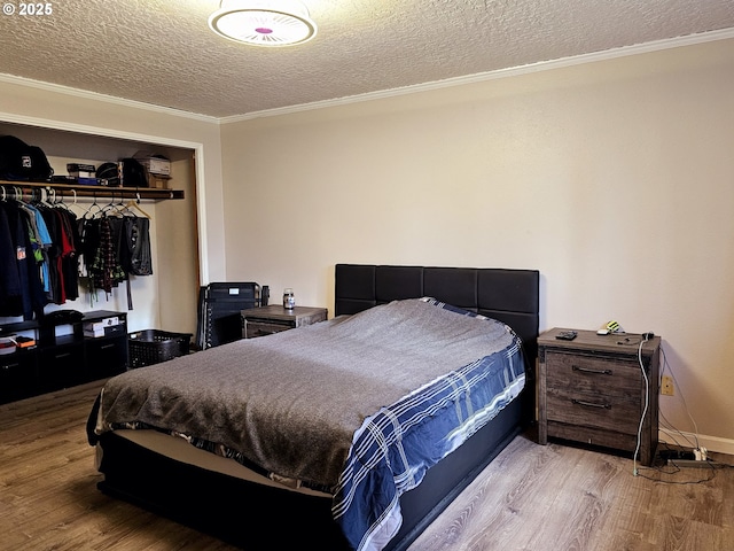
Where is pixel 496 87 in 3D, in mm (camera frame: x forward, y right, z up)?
(3637, 876, 1274)

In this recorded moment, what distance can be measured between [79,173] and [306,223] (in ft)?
6.67

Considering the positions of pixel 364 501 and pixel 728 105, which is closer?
pixel 364 501

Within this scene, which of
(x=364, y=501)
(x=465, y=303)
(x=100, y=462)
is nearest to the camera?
(x=364, y=501)

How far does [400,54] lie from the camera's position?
322 cm

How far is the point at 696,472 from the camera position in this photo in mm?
2826

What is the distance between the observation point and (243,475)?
6.92 ft

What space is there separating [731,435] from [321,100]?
3.62 m

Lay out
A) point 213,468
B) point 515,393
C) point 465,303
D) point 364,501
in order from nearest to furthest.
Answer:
point 364,501 → point 213,468 → point 515,393 → point 465,303

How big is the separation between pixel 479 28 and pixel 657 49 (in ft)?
3.66

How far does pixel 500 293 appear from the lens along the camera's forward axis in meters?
3.59

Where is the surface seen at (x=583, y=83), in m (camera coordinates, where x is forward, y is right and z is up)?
(3.33, 1.34, 1.19)

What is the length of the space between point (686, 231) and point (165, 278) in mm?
4686

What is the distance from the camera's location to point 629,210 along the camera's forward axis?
323cm

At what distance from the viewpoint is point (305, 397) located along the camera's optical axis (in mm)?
2188

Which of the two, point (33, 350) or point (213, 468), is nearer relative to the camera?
point (213, 468)

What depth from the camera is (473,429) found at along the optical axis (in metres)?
2.57

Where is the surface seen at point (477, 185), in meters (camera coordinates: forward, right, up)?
(3.75, 0.78, 0.63)

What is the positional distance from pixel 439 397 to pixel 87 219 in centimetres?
390

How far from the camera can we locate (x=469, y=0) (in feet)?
8.05

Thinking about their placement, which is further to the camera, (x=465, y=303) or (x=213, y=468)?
(x=465, y=303)

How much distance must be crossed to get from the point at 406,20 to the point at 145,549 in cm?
270

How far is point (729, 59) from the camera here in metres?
2.91
